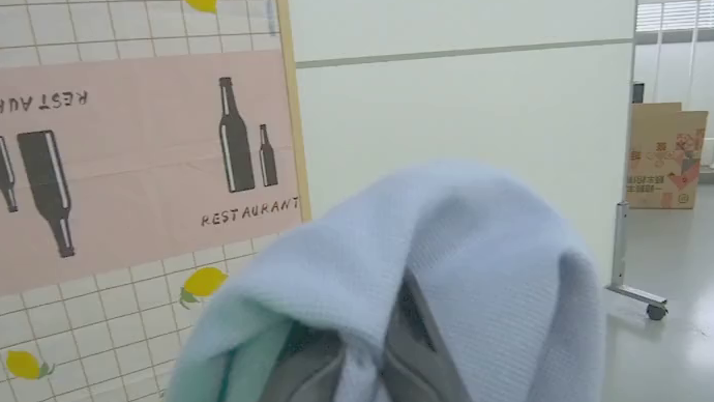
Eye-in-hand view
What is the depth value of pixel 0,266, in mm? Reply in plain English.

684mm or so.

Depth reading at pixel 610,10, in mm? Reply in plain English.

I'd say 1379mm.

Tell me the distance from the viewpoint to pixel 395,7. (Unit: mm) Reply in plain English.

It's 1105mm away.

